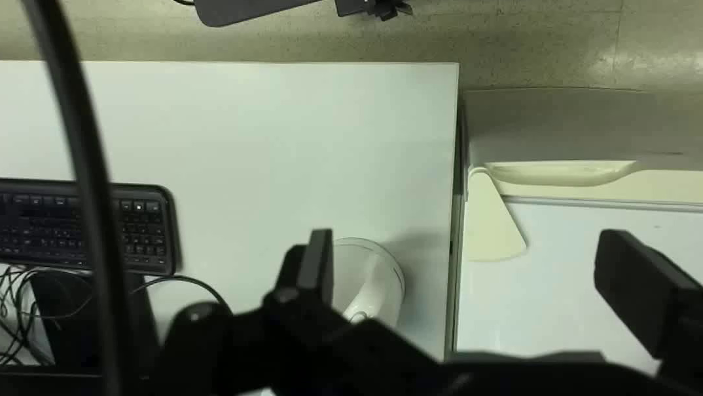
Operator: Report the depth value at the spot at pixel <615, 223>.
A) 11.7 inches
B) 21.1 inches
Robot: B
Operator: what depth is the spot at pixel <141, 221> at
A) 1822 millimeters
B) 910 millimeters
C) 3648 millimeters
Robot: B
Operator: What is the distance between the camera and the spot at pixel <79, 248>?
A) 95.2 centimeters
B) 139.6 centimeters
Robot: A
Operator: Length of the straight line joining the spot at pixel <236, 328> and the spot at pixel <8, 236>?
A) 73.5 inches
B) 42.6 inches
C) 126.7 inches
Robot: B
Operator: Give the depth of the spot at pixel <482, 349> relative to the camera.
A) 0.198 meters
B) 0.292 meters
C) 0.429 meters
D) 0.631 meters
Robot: D
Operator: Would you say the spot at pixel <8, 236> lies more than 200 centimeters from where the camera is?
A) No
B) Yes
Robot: A
